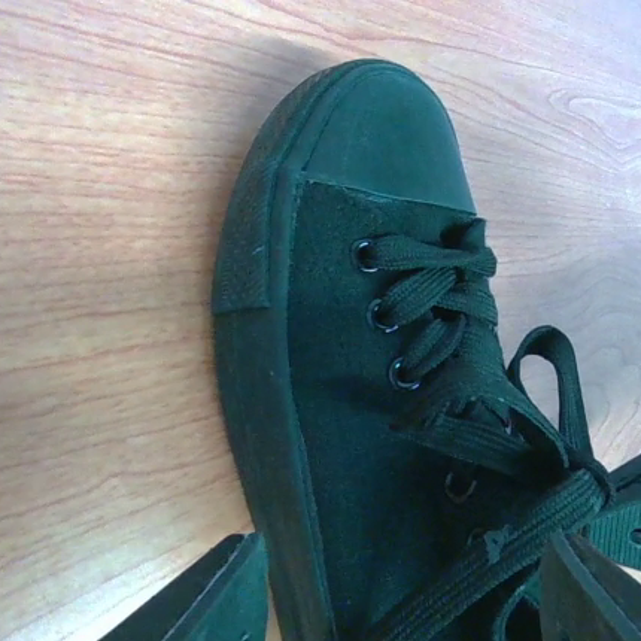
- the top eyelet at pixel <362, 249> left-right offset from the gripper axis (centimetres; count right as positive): -1.1
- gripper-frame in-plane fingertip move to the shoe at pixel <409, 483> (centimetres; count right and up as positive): 0.1, -2.2
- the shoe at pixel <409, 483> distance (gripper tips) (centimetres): 5.8
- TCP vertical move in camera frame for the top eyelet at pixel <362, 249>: up
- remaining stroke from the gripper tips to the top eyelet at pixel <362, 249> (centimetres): 8.1
